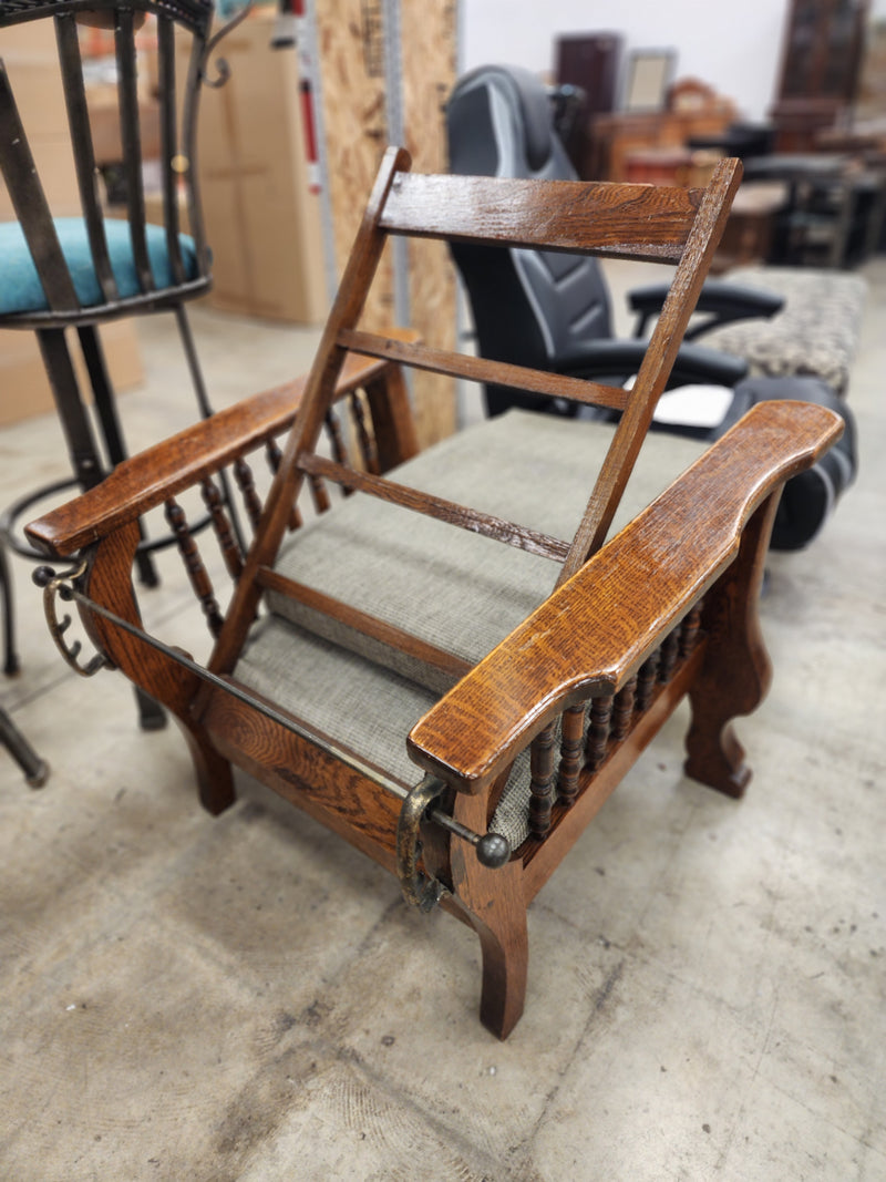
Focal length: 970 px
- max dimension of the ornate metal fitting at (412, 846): 11.7 centimeters
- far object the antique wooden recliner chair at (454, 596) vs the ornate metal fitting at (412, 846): the antique wooden recliner chair
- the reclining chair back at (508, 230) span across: 45.4 centimeters
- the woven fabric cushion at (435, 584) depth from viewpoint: 119.0 centimeters
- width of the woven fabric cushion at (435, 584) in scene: 54.0 centimeters
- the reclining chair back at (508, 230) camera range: 115.6 centimeters
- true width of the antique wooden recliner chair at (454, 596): 75.5 centimeters
